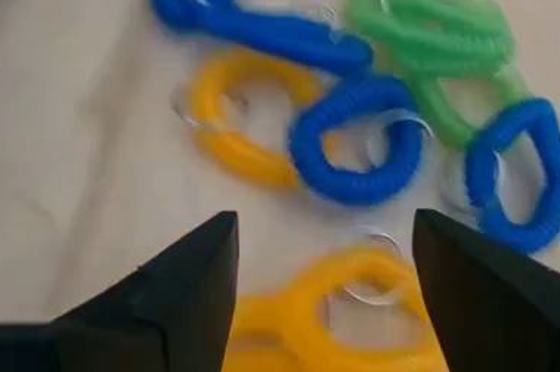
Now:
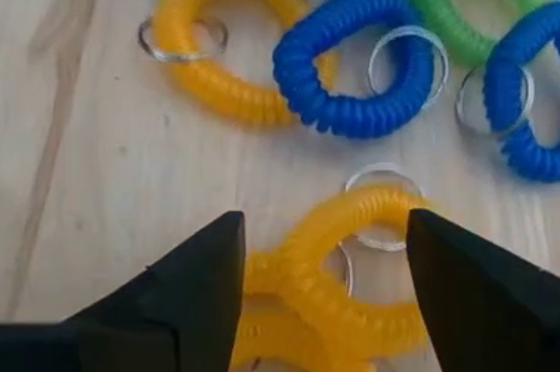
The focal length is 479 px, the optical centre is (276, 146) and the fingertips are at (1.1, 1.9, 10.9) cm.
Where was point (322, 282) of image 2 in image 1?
[315, 325]
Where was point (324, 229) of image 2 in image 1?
[319, 279]
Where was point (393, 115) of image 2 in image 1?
[386, 187]
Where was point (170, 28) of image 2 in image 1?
[201, 97]
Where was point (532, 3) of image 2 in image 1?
[511, 96]
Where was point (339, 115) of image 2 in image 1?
[339, 184]
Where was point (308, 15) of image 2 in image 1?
[318, 97]
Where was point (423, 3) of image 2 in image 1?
[417, 90]
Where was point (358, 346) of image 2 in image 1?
out of view
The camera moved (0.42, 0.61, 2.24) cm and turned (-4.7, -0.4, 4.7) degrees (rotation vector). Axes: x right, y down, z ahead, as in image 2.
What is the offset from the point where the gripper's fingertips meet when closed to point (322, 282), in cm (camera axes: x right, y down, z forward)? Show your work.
Same point in image 1: (315, 325)
Lens distortion: small
Corrected for the turn = (315, 325) rotated by (4.7, 0.4, -4.7) degrees = (330, 278)
Shift in x = 330 - 322 = 8 px, too small to triangulate
Depth: about 10.9 cm
Right of the camera = (x - centre x) * depth / focal length = (322 - 276) * 10.9 / 479 = 1.0 cm
Down from the camera = (y - centre y) * depth / focal length = (282 - 146) * 10.9 / 479 = 3.1 cm
From the fingertips = (right, down, depth) - fingertips = (1.0, 3.1, 10.9) - (1.1, 1.9, 10.9) = (-0.1, 1.2, 0.0) cm
Between the fingers? maybe
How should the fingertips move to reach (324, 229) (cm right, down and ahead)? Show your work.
Same point in image 1: (319, 279)
Lens distortion: small
Corrected for the turn = (319, 279) rotated by (4.7, 0.4, -4.7) degrees = (331, 234)
Shift in x = 331 - 324 = 7 px, too small to triangulate
Depth: about 11.6 cm
Right of the camera = (x - centre x) * depth / focal length = (324 - 276) * 11.6 / 479 = 1.2 cm
Down from the camera = (y - centre y) * depth / focal length = (229 - 146) * 11.6 / 479 = 2.0 cm
From the fingertips = (right, down, depth) - fingertips = (1.2, 2.0, 11.6) - (1.1, 1.9, 10.9) = (0.1, 0.1, 0.7) cm
Between the fingers? maybe
